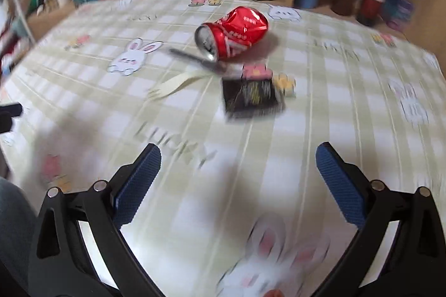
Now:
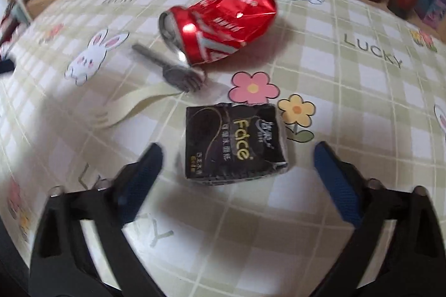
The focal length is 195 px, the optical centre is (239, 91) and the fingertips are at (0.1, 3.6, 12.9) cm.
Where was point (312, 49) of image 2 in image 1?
[292, 49]
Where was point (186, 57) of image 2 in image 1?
[217, 53]
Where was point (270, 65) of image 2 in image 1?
[265, 59]
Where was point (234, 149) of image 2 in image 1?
[251, 98]
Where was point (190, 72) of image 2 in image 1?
[217, 64]
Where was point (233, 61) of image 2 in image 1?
[242, 57]
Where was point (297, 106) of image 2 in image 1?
[283, 79]
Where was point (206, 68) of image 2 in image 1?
[226, 61]
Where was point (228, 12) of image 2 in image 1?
[238, 27]
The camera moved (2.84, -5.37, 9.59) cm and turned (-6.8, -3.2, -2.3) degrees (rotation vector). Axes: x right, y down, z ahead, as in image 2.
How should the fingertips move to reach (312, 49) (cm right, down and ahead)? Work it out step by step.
Same point in image 1: (292, 49)
Lens distortion: small
Without the rotation = (292, 49) rotated by (6.8, 3.2, 2.3) degrees = (308, 26)
Disparity in y = 26 - 49 = -23 px
Pixels from centre = 26 - 91 = -65 px
Depth = (focal length * move down - pixels from centre * move ahead) / disparity = (195 * (-5.37) - (-65) * 9.59) / (-23) = (-1047.15 - (-623.35)) / (-23) = -423.8 / (-23) = 18.4 cm
Right of the camera: about 7.4 cm
Down from the camera: about -4.3 cm
Offset = (right, down, depth) - fingertips = (7.4, -4.3, 18.4) - (0.1, 3.6, 12.9) = (7.3, -7.9, 5.5) cm
If I closed now, would that point be between the fingertips? no
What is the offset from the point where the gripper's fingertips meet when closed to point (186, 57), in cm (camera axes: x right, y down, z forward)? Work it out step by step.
Same point in image 1: (217, 53)
Lens distortion: small
Without the rotation = (217, 53) rotated by (6.8, 3.2, 2.3) degrees = (230, 28)
Disparity in x = 230 - 186 = 44 px
Pixels from centre = 230 - 239 = -9 px
Depth = (focal length * move right - pixels from centre * move ahead) / disparity = (195 * 2.84 - (-9) * 9.59) / 44 = (553.8 - (-86.31)) / 44 = 640.11 / 44 = 14.5 cm
Right of the camera: about -4.1 cm
Down from the camera: about -2.7 cm
Offset = (right, down, depth) - fingertips = (-4.1, -2.7, 14.5) - (0.1, 3.6, 12.9) = (-4.2, -6.3, 1.6) cm
If I closed now, would that point be between the fingertips? no
